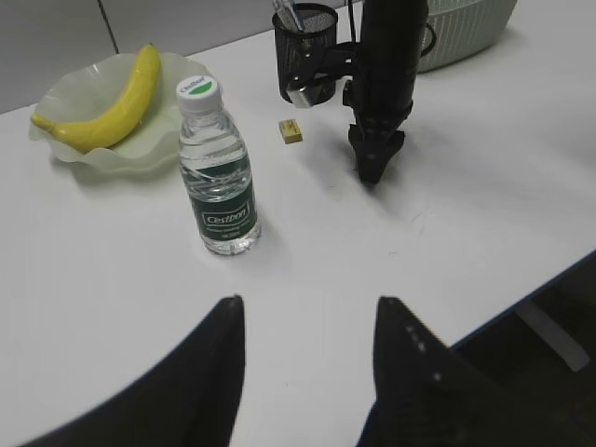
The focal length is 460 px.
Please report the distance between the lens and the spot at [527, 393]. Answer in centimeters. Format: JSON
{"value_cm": 103.4}
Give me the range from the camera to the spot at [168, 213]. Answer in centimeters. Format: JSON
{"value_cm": 48.2}
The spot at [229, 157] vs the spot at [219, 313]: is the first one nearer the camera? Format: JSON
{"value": false}
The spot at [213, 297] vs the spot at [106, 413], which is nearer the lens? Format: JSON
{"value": "spot at [106, 413]"}
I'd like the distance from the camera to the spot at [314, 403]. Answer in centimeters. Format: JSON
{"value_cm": 34.4}
